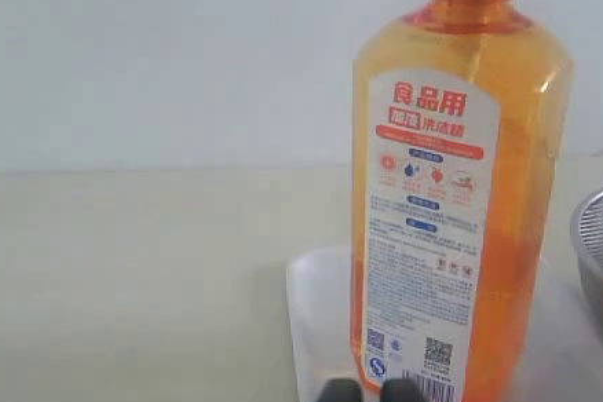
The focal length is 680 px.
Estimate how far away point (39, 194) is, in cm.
61.7
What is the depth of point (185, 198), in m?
0.620
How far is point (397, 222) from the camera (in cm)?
33.2
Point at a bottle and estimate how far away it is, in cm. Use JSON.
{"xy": [460, 91], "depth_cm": 28.5}
